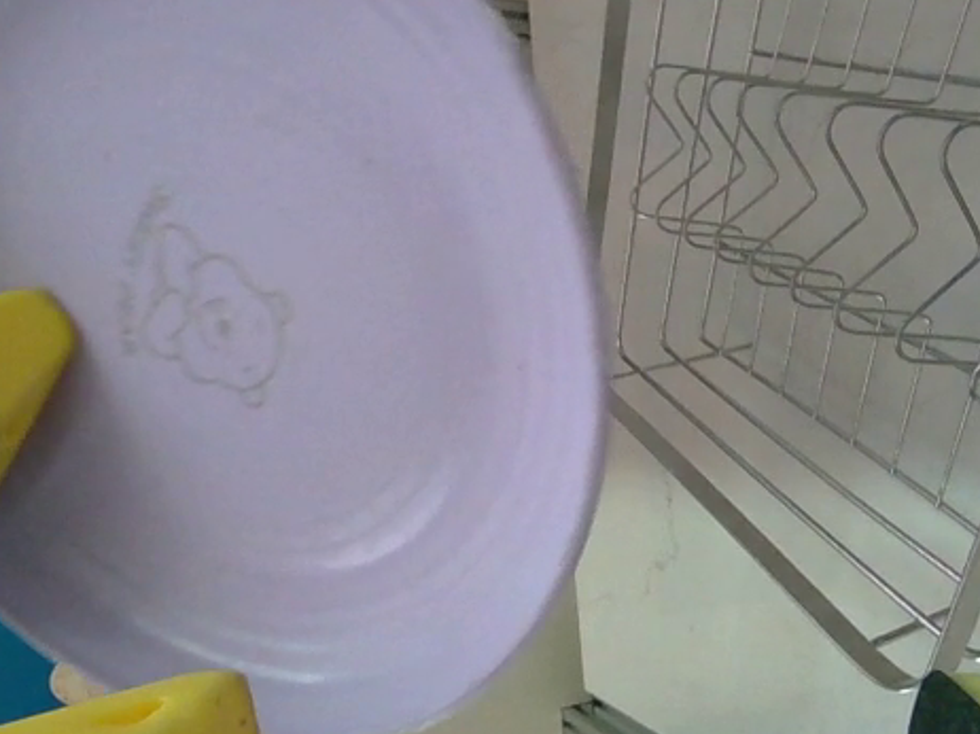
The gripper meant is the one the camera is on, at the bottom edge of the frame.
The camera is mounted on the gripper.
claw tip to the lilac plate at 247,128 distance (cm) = 13.5
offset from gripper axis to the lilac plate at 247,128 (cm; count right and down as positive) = -6.9, -4.8
